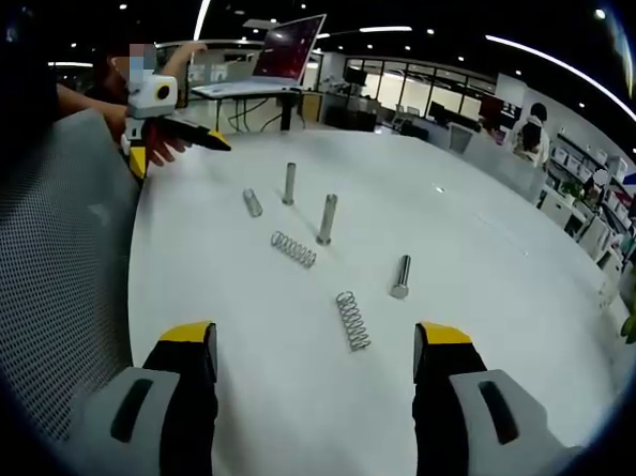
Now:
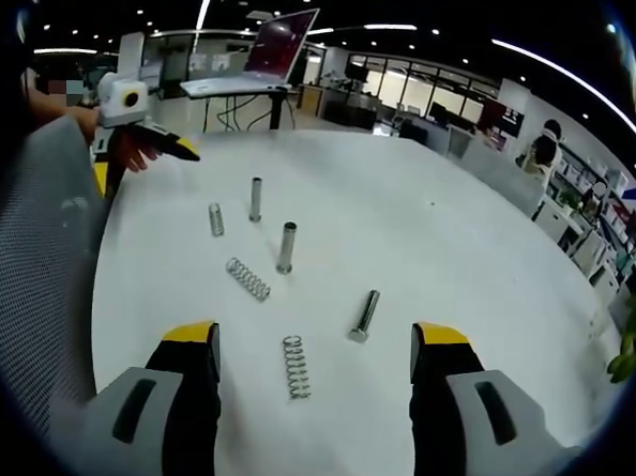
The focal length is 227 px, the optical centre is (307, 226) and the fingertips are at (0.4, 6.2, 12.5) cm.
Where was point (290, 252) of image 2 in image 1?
[330, 225]
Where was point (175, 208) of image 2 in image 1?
[206, 196]
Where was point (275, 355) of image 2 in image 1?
[328, 314]
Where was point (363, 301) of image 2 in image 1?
[398, 264]
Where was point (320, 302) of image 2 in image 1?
[361, 266]
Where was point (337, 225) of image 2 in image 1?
[363, 206]
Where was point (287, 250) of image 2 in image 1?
[327, 223]
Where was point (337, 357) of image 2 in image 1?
[385, 311]
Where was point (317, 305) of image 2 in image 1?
[359, 269]
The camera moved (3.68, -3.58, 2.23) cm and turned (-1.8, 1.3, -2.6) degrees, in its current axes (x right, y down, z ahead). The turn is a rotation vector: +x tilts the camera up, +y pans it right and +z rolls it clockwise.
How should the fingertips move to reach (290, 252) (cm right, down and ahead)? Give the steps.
Same point in image 1: (330, 225)
Lens distortion: small
Without the rotation = (330, 225) rotated by (1.8, -1.3, 2.6) degrees = (325, 219)
Parallax in x = 325 - 290 = 35 px
Pixels from centre = 325 - 307 = 18 px
Depth = (focal length · move right - pixels from centre · move ahead) / parallax = (227 · 3.68 - 18 · 2.23) / 35 = (835.36 - 40.14) / 35 = 795.22 / 35 = 22.7 cm
Right of the camera = (x - centre x) · depth / focal length = (290 - 307) · 22.7 / 227 = -1.7 cm
Down from the camera = (y - centre y) · depth / focal length = (252 - 226) · 22.7 / 227 = 2.6 cm
From the fingertips = (right, down, depth) - fingertips = (-1.7, 2.6, 22.7) - (0.4, 6.2, 12.5) = (-2.1, -3.6, 10.2) cm
Would closing now pinch that exact spot? no
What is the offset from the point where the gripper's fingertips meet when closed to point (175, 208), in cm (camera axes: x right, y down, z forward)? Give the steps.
Same point in image 1: (206, 196)
Lens distortion: too large to triangulate
Depth ≈ 28.5 cm
Right of the camera ≈ -19.0 cm
Down from the camera ≈ -2.7 cm
From the fingertips = (right, down, depth) - fingertips = (-19.0, -2.7, 28.5) - (0.4, 6.2, 12.5) = (-19.4, -8.9, 16.0) cm
Would closing now pinch that exact spot? no
